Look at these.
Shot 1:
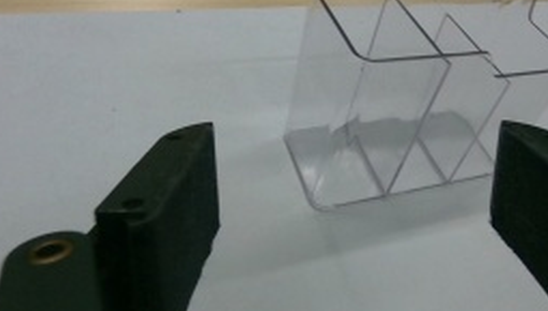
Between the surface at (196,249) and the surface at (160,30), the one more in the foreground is the surface at (196,249).
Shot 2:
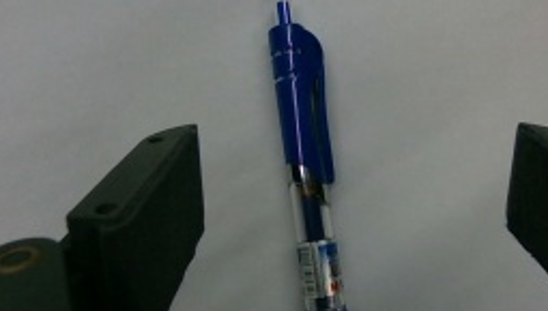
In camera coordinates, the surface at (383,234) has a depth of 14.3 centimeters.
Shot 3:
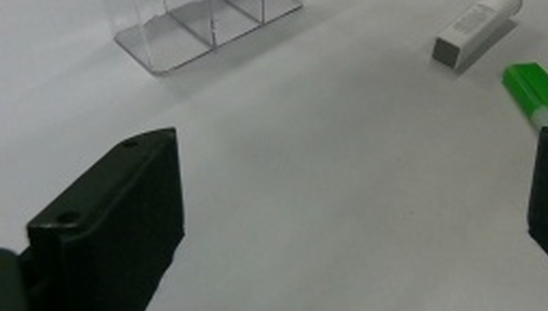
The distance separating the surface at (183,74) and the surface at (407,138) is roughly 14.1 centimeters.
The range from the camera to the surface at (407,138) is 25.6 centimeters.
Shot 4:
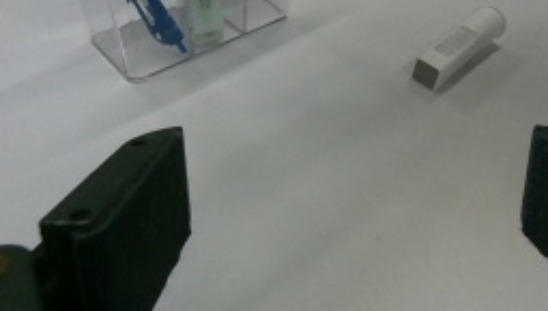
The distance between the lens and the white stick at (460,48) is 29.3 centimeters.
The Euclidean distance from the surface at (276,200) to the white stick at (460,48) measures 16.3 centimeters.
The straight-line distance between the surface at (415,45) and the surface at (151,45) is 18.2 centimeters.
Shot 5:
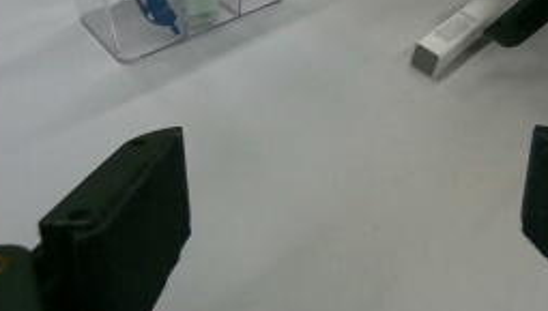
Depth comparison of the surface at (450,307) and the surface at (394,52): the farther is the surface at (394,52).
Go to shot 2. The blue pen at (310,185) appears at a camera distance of 13.8 centimeters.
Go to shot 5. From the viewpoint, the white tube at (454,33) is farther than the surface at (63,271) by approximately 21.7 centimeters.
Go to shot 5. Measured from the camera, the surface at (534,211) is 9.3 centimeters away.
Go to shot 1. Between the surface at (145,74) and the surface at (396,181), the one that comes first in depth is the surface at (396,181).
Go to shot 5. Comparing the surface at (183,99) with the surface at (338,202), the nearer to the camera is the surface at (338,202).
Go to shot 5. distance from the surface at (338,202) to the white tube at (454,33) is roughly 14.5 centimeters
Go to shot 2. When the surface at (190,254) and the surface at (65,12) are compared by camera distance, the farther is the surface at (65,12).
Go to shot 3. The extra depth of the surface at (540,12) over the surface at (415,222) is 11.9 centimeters.
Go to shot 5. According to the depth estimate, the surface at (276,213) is 22.2 centimeters from the camera.
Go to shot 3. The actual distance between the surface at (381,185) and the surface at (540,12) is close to 22.6 centimeters.
